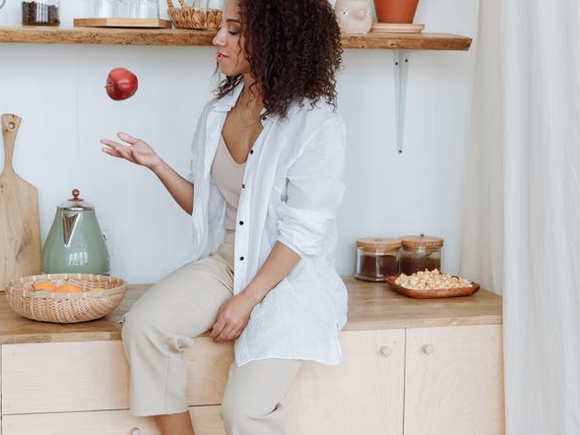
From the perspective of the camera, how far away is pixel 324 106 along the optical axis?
2.65 meters

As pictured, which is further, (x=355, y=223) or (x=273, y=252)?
(x=355, y=223)

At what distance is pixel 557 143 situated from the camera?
8.74 feet

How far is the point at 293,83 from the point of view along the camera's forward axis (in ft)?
8.53

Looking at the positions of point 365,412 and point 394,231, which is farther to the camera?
point 394,231

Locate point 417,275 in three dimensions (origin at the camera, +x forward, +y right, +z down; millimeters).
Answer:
(3136, 354, 162)

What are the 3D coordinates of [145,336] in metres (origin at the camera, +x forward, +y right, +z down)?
(2.47, -0.33, 0.27)

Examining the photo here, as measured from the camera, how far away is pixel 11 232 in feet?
9.63

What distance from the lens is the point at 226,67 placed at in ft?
8.69

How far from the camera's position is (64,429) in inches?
100.0

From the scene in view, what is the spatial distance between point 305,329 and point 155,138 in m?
0.83

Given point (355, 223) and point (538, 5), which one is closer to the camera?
point (538, 5)

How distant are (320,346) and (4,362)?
0.73 metres

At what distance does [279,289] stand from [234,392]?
0.89 ft

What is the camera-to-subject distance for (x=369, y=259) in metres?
3.23

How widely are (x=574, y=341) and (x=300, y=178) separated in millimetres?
742

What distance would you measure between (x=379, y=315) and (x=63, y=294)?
810 mm

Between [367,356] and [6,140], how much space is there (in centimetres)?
112

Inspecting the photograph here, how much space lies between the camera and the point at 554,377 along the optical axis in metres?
2.71

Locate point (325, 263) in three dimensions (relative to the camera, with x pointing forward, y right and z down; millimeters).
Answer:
(2703, 85, 112)

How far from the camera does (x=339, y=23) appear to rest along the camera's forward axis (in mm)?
3019
